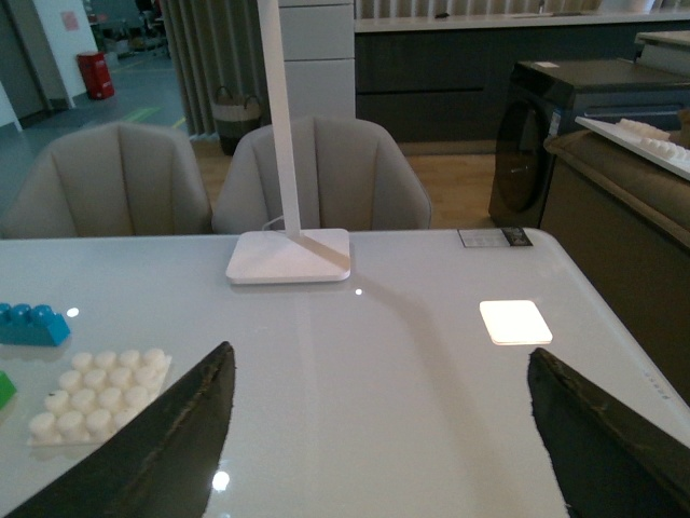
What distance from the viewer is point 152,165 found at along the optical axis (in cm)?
104.0

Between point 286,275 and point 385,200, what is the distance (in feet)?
1.316

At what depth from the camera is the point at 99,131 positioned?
1038 mm

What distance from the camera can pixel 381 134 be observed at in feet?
3.430

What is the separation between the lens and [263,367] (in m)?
0.586

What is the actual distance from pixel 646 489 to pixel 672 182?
1.423 meters

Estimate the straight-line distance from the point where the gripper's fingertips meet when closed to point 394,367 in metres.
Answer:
0.505

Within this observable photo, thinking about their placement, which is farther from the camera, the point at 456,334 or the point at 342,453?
the point at 456,334

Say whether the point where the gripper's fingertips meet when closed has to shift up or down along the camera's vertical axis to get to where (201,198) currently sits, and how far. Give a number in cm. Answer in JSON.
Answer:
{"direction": "up", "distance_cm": 17.9}

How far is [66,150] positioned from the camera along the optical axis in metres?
1.021

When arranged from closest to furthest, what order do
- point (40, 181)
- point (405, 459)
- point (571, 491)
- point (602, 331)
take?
point (571, 491)
point (405, 459)
point (602, 331)
point (40, 181)

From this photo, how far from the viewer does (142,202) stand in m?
1.065

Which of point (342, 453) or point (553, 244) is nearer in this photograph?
point (342, 453)

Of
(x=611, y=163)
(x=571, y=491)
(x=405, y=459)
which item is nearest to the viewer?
(x=571, y=491)

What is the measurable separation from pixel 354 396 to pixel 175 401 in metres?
0.495

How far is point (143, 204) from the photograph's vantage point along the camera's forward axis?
1.065 meters

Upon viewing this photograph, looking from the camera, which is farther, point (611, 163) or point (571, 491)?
point (611, 163)

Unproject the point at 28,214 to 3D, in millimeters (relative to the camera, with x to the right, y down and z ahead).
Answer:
(-719, -113, 966)

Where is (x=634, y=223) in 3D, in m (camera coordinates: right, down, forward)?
(0.897, -0.124, 1.319)

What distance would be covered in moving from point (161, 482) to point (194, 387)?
18 millimetres

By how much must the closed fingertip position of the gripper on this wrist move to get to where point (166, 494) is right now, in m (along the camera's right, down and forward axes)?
(-0.037, 0.015, -0.031)

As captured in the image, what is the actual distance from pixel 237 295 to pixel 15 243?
1.808ft

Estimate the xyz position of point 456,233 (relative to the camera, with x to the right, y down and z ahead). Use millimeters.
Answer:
(232, -63, 893)

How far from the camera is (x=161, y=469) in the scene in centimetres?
6.6

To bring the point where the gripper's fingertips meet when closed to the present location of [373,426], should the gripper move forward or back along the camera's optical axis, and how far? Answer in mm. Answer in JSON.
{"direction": "forward", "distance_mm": 409}

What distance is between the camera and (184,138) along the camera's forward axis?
1051mm

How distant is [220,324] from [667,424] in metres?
0.605
